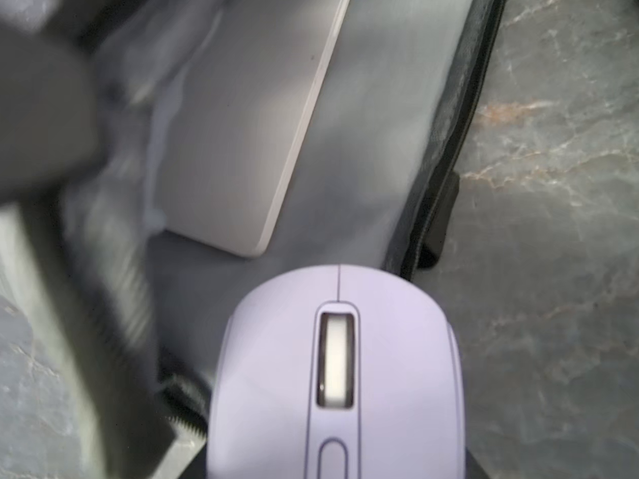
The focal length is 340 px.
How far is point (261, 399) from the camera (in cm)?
7.1
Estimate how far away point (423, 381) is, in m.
0.07
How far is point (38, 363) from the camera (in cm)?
26.2
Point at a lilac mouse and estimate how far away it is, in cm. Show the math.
Pixel: (336, 414)
Opposite edges: (208, 419), (464, 419)
Apparent span = 464 - 208 = 256 px
Real span ≈ 5.3 cm
Depth = focal length × real span / apparent span = 340 × 5.3 / 256 = 7.0 cm
